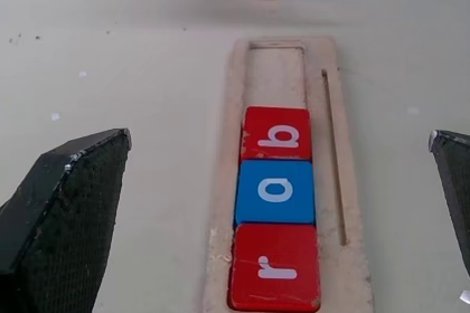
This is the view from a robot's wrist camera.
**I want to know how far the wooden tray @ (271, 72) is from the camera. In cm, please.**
Looks like 24.9 cm.

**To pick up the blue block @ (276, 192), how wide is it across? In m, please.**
0.032 m, roughly.

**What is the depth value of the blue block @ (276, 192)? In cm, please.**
Roughly 18.4 cm.

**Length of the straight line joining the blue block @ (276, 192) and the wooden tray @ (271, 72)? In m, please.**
Roughly 0.086 m.

